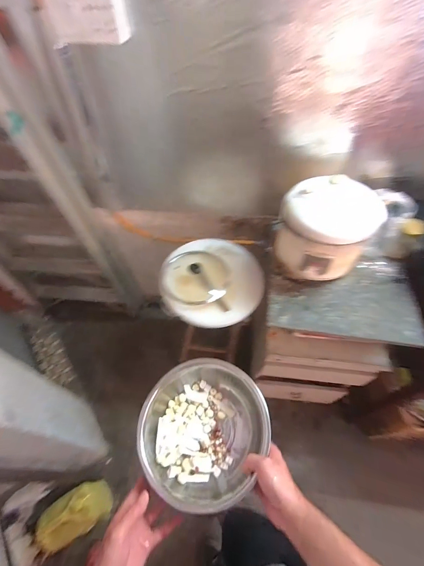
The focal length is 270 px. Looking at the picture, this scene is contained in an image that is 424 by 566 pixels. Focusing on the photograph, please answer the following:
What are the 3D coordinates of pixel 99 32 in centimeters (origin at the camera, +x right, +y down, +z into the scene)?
(-27.4, -61.2, 65.1)

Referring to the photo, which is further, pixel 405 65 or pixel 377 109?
pixel 377 109

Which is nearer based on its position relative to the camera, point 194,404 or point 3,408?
point 194,404

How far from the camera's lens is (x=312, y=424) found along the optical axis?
139.1cm

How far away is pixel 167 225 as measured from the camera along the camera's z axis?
128.3 cm

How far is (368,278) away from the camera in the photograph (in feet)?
3.045

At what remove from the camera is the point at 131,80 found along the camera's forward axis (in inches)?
33.12

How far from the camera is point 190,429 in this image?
20.63 inches

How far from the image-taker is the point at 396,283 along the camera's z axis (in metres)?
0.856

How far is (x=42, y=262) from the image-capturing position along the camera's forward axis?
151.7cm

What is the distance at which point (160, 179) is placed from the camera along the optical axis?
3.712 ft

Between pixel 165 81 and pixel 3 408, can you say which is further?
pixel 165 81

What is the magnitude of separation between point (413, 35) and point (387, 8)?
0.091 meters

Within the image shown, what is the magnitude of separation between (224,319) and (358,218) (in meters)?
0.500

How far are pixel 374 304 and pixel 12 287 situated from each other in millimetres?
1784

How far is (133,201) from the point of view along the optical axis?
118.4 cm

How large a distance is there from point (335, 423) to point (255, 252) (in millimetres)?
989

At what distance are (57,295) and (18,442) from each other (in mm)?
1093

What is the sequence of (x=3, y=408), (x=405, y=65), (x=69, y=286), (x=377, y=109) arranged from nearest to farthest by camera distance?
1. (x=3, y=408)
2. (x=405, y=65)
3. (x=377, y=109)
4. (x=69, y=286)

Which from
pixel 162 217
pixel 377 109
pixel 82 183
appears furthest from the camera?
pixel 162 217

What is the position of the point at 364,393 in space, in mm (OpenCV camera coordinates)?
(766, 557, 1338)

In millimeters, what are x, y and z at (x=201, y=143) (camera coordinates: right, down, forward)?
(-39, -540, 1029)

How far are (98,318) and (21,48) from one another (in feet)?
4.210
